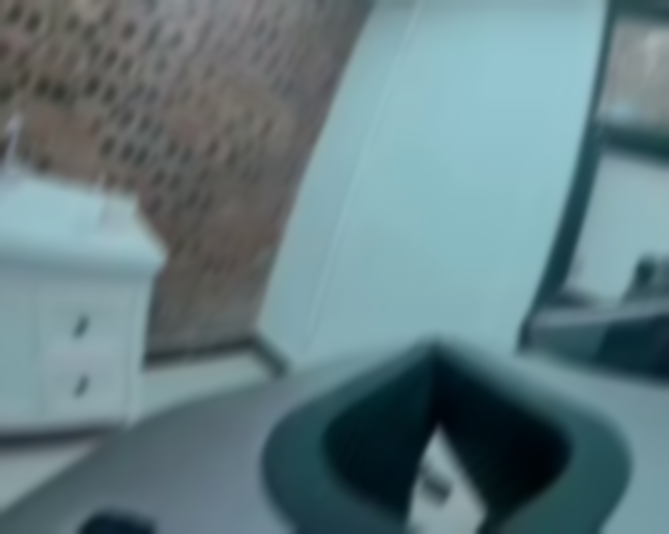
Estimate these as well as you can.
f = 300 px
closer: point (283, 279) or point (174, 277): Point (174, 277).
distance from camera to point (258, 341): 1.99 m.
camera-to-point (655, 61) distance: 0.68 m.
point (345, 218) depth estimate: 1.57 m.
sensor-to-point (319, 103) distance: 1.63 m.
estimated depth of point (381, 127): 1.43 m.
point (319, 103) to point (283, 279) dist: 1.04 m.
